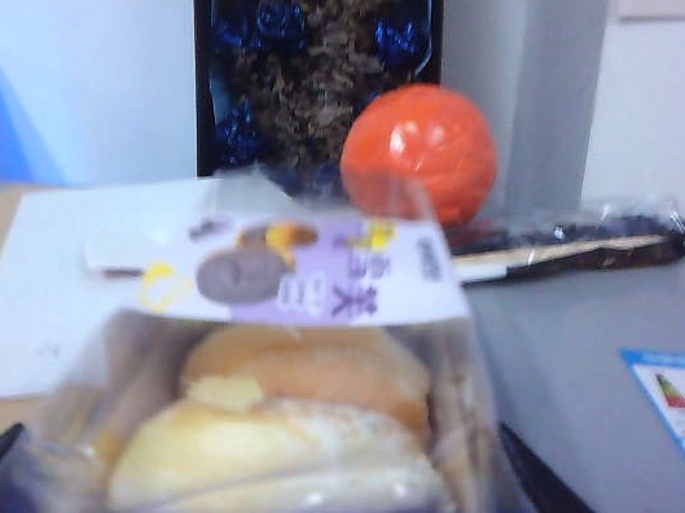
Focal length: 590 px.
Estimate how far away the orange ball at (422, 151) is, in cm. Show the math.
Actual size ~ 7.3 cm
Opposite edges: (346, 141), (496, 162)
Size in the image = sqrt((496 - 346)**2 + (162 - 141)**2) = 151 px
Depth = focal length * actual size / size in the image = 590 * 7.3 / 151 = 28.5 cm
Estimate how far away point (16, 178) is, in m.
0.698
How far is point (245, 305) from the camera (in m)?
0.104
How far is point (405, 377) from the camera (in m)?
0.094
